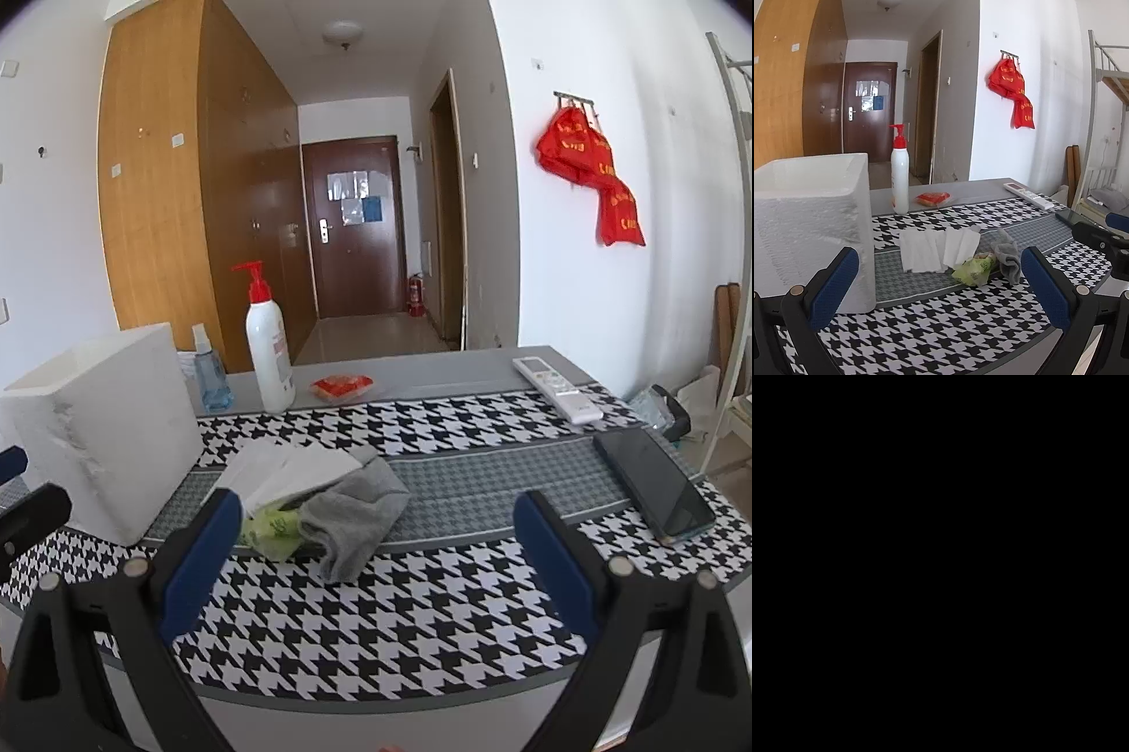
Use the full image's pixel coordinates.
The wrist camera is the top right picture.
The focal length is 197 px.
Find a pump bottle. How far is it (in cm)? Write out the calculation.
Position in the image: (900, 178)
Endpoints: (898, 124), (901, 214)
Size in pixels = sqrt((901 - 898)**2 + (214 - 124)**2) = 90 px
Actual size ~ 19.8 cm
Distance = focal length * actual size / size in pixels = 197 * 19.8 / 90 = 43.3 cm
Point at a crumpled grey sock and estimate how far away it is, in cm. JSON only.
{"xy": [1008, 257], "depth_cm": 24.5}
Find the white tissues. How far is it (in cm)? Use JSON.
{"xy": [938, 249], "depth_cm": 33.1}
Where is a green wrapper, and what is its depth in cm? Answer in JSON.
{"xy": [975, 270], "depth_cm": 24.4}
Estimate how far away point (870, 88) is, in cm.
322.1
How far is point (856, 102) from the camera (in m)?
3.23
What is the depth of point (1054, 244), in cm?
34.9
